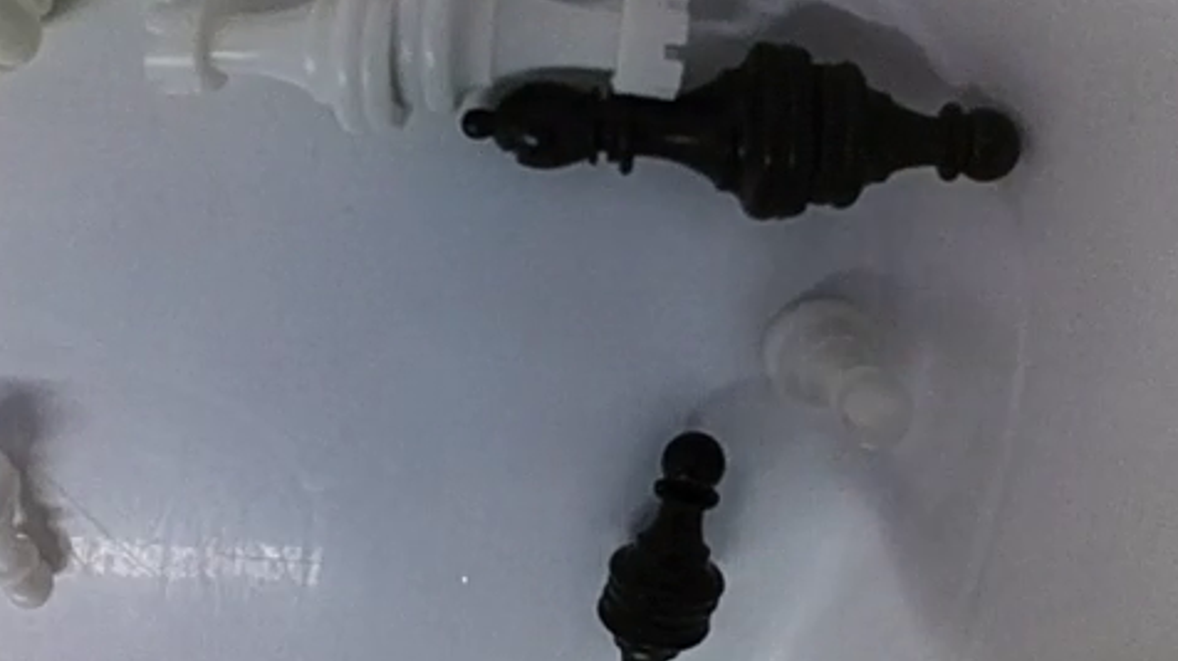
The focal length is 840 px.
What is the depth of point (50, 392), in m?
0.09
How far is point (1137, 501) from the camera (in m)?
0.08
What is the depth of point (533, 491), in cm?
11.0
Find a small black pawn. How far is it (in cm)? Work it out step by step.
Location: (666, 583)
Opposite edges: (609, 562), (716, 602)
Apparent span = sqrt((716 - 609)^2 + (602 - 562)^2) = 114 px
True span ≈ 1.5 cm
Distance from the camera = focal length * true span / apparent span = 840 * 1.5 / 114 = 11.1 cm
